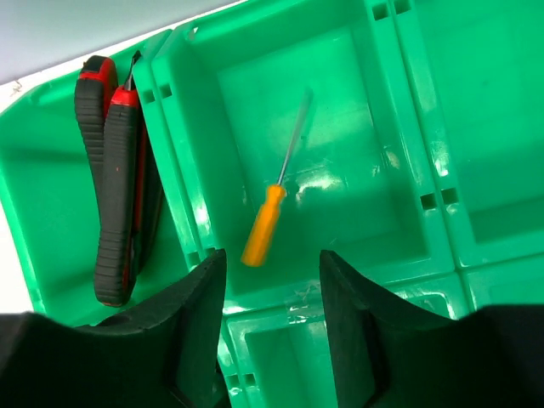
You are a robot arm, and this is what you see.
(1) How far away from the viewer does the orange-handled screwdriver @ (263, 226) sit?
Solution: Around 22.0 cm.
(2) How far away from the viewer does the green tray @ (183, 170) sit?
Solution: Around 17.5 cm.
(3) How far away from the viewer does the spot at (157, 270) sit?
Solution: Around 26.8 cm.
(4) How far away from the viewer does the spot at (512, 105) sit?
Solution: Around 21.1 cm.
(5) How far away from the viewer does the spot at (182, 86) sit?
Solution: Around 18.2 cm.
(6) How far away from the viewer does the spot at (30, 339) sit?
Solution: Around 3.4 cm.
